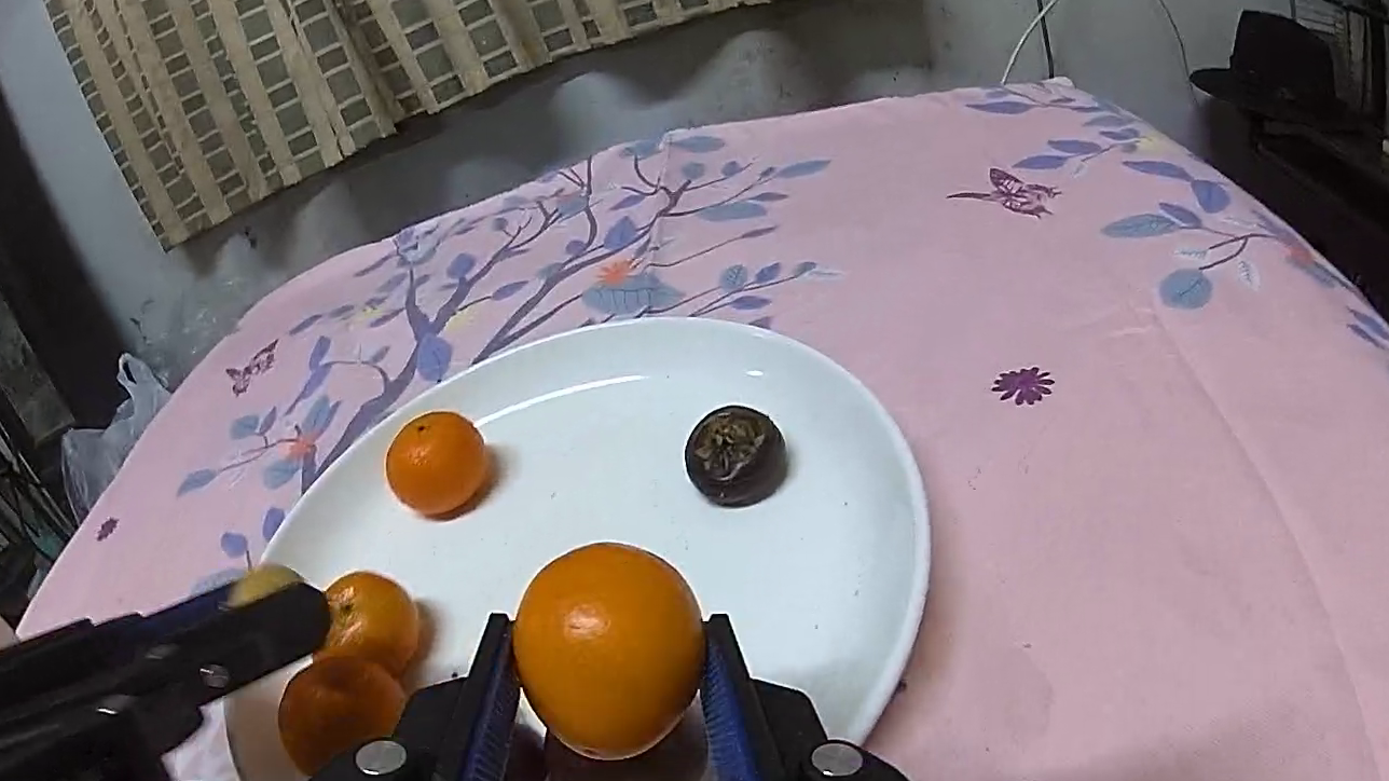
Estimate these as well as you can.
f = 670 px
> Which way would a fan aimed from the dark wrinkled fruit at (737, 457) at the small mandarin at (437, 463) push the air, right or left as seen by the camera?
Left
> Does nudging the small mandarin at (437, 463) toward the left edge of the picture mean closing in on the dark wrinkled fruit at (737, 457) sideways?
No
